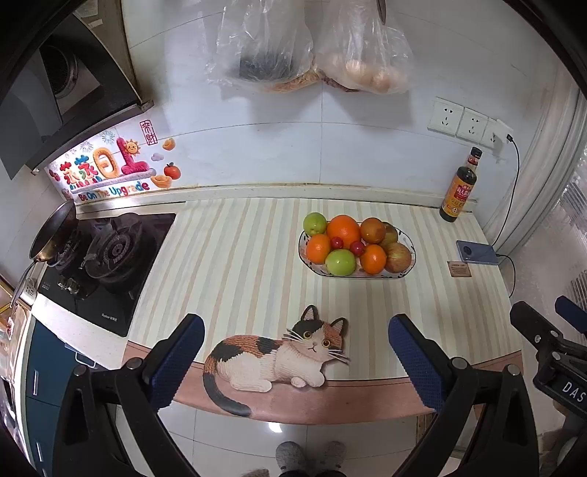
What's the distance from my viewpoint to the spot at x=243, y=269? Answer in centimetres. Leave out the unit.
49.4
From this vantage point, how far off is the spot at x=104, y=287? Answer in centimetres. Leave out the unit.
46.4
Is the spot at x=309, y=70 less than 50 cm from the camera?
yes
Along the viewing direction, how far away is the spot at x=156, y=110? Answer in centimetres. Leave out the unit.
40.9
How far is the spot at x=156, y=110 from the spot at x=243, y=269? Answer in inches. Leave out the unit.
18.7
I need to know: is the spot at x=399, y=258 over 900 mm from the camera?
no
